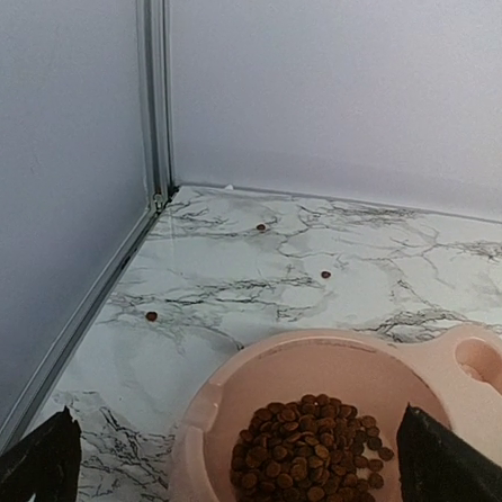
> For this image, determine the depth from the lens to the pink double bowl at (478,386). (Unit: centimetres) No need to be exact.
~17 cm.
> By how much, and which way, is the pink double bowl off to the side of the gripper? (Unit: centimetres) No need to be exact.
13 cm to the right.
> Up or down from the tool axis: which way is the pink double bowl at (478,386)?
Down.
